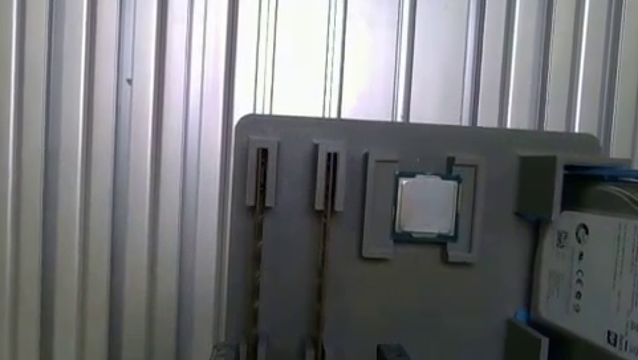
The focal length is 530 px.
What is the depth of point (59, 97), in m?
0.296
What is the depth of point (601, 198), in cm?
23.8
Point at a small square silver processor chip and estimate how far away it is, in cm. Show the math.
Location: (427, 197)
Opposite edges: (425, 238), (428, 174)
Span in pixels = √((428 − 425)² + (238 − 174)²) = 64 px
True span ≈ 3.4 cm
Depth = focal length × true span ÷ span in pixels = 530 × 3.4 ÷ 64 = 28.2 cm
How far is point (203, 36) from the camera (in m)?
0.295
